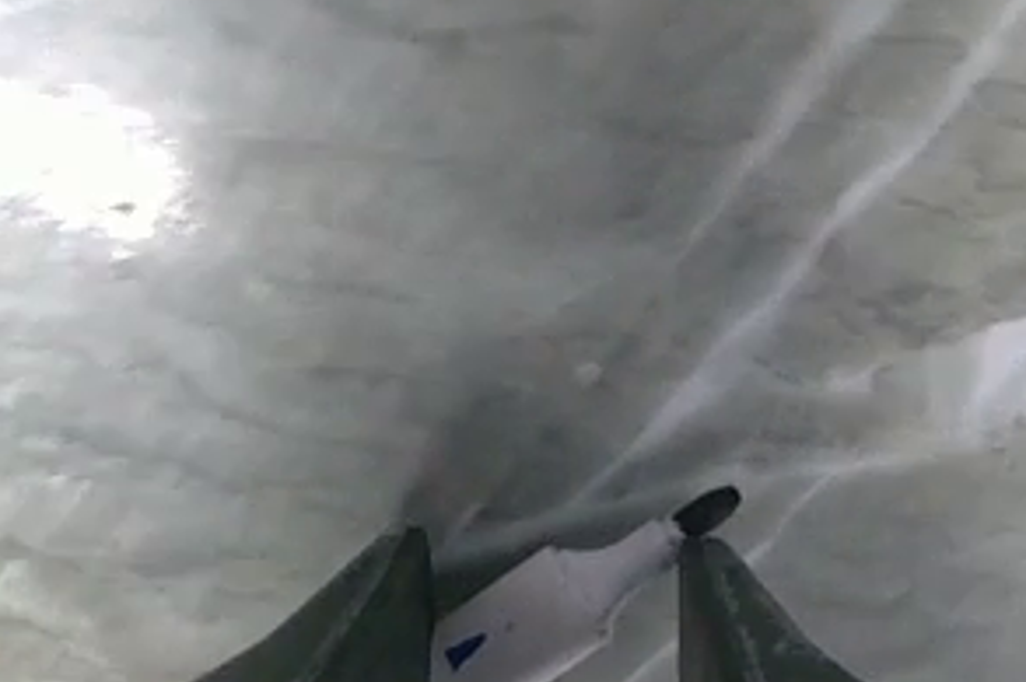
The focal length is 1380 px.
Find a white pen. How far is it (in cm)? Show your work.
Location: (537, 620)
Edge pixels: (527, 557), (592, 648)
Span in the image = √((592 − 527)² + (648 − 557)²) = 112 px
Real span ≈ 1.3 cm
Distance = focal length × real span / span in the image = 1380 × 1.3 / 112 = 16.0 cm
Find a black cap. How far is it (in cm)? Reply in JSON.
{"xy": [719, 505], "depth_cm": 15.4}
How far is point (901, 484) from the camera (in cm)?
15.7
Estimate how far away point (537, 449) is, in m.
0.149
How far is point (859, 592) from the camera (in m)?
0.162
